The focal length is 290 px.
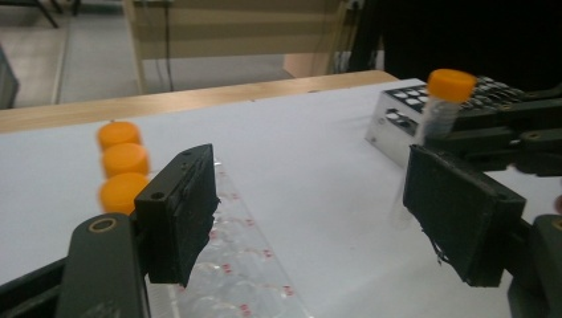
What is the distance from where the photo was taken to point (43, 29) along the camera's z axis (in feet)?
8.212

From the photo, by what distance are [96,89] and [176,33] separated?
0.791 metres

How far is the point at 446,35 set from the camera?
1.158 meters

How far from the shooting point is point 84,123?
388mm

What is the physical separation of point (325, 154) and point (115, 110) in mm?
313

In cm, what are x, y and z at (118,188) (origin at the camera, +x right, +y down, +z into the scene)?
(-6.8, 1.2, 12.0)

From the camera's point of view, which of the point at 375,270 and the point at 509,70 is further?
the point at 509,70

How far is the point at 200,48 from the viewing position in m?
1.469

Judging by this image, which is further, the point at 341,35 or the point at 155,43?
the point at 341,35

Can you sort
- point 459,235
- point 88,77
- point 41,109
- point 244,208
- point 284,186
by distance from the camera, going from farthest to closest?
1. point 88,77
2. point 41,109
3. point 284,186
4. point 244,208
5. point 459,235

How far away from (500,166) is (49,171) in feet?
1.221

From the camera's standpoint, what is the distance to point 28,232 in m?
0.230

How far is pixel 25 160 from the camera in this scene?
291 mm

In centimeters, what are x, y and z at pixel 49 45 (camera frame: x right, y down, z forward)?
(-181.7, -89.2, 224.5)

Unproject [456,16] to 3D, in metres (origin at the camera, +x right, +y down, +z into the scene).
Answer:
(0.678, -0.549, 1.099)

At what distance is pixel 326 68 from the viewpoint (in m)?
1.850

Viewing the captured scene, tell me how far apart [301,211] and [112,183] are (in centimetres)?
19.3

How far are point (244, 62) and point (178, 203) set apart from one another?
8.189 ft

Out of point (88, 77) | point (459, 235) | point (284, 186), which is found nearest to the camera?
point (459, 235)

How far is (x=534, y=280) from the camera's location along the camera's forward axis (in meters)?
0.061

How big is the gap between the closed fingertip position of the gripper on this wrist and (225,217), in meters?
0.090

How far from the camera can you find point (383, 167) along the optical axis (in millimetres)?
360

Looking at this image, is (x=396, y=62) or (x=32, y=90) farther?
(x=32, y=90)

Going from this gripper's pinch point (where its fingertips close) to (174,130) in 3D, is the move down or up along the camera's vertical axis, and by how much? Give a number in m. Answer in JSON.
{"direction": "up", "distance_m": 0.038}

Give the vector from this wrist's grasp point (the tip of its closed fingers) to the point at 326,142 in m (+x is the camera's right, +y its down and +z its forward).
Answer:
(0.052, -0.024, 0.278)

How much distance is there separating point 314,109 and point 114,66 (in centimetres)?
213.8

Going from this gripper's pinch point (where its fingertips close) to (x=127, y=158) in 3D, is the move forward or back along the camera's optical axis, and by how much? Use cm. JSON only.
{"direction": "forward", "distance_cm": 2.4}
